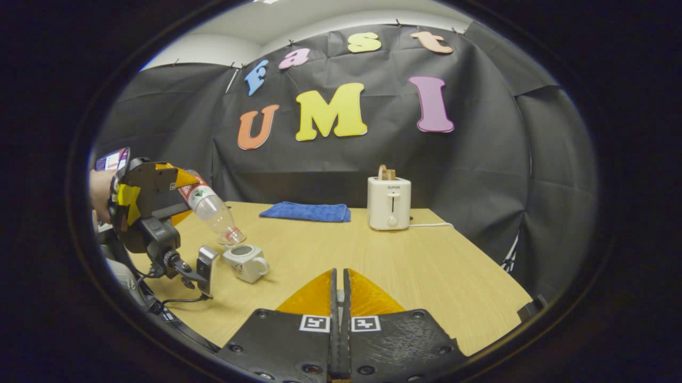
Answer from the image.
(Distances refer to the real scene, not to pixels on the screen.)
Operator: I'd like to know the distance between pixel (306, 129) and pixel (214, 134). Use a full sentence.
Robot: Pixel (306, 129) and pixel (214, 134) are 32.0 inches apart.
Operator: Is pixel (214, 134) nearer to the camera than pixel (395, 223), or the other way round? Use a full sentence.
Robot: Checking pixel (395, 223) against pixel (214, 134), the one with less depth is pixel (395, 223).
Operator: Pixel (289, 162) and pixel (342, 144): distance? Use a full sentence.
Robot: distance from pixel (289, 162) to pixel (342, 144) is roughly 11.7 inches
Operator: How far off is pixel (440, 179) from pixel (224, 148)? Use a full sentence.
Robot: The direct distance between pixel (224, 148) and pixel (440, 179) works out to 50.5 inches.
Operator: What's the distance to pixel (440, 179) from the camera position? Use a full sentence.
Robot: The range from the camera to pixel (440, 179) is 24.3 inches.
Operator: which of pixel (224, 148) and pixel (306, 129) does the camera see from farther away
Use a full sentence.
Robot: Between pixel (306, 129) and pixel (224, 148), the one that lies farther from the camera is pixel (224, 148).
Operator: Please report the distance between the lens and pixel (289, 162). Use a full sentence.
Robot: The distance between the camera and pixel (289, 162) comes out to 32.1 inches.
